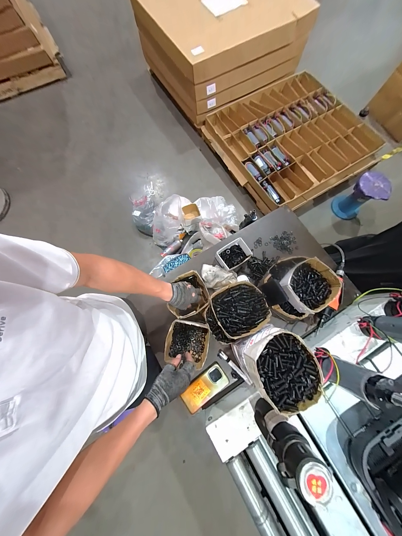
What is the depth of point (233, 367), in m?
0.60
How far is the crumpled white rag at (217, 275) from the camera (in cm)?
67.3
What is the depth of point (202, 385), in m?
0.58
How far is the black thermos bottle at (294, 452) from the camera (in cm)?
40.5
